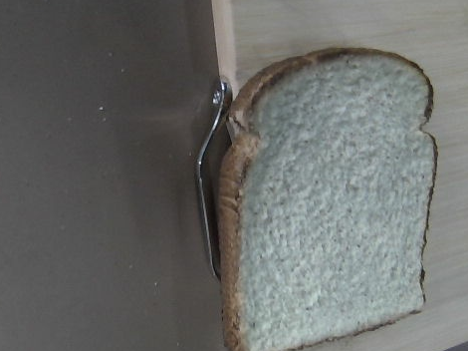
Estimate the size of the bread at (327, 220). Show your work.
True size ≈ 13.1 cm
Edges: (327, 50), (327, 339)
Apparent size = 339 - 50 = 289 px
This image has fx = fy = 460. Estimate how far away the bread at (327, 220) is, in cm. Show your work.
Depth = focal length × true size / apparent size = 460 × 13.1 / 289 = 20.9 cm
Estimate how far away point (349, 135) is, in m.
0.197
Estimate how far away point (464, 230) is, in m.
0.258
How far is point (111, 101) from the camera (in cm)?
18.4
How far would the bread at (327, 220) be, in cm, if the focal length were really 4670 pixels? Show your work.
Depth = focal length × true size / apparent size = 4670 × 13.1 / 289 = 211.7 cm
